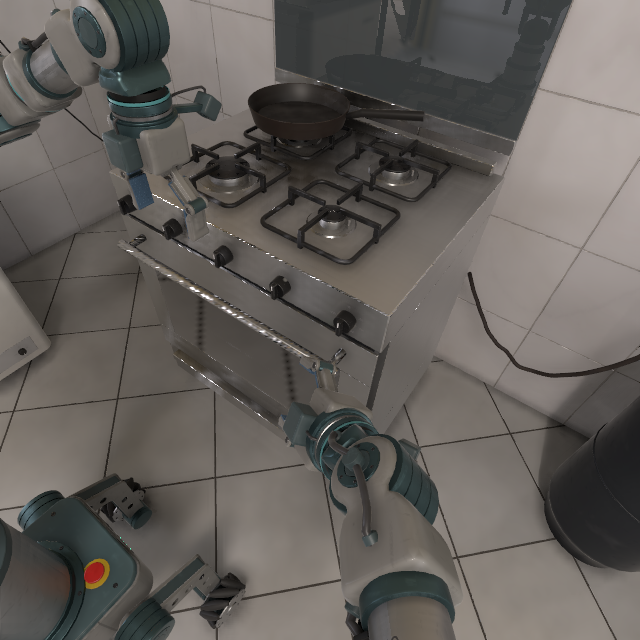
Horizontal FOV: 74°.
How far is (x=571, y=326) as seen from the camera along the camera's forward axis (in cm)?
121.7

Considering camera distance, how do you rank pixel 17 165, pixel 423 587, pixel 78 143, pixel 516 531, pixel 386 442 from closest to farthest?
1. pixel 423 587
2. pixel 386 442
3. pixel 516 531
4. pixel 17 165
5. pixel 78 143

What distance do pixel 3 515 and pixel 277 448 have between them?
782 mm

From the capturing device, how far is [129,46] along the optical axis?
0.377m

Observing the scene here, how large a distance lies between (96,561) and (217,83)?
1.435 m

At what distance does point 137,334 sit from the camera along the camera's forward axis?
1635mm

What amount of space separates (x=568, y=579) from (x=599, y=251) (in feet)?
2.882

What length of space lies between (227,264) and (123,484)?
1.971 feet

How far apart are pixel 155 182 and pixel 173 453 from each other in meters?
0.833

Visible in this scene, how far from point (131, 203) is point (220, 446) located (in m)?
0.786

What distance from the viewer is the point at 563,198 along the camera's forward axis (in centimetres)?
102.7

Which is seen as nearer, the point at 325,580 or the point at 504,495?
the point at 325,580

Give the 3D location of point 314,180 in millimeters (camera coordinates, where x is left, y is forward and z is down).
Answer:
(12, 952, -316)

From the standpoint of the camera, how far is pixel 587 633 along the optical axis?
1.059 meters

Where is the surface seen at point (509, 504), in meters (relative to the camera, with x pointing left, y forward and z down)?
(-0.570, 1.265, 0.555)

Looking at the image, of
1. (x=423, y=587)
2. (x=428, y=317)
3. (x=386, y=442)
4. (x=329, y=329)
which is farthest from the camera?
(x=428, y=317)

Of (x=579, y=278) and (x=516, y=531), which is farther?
(x=516, y=531)

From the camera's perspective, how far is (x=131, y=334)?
64.33 inches

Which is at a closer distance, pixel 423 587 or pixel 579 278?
pixel 423 587

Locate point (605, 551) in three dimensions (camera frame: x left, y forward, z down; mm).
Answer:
(-703, 1035, 570)

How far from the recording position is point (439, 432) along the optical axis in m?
1.414

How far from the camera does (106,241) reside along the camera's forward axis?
200.5 cm

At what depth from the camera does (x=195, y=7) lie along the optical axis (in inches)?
52.04
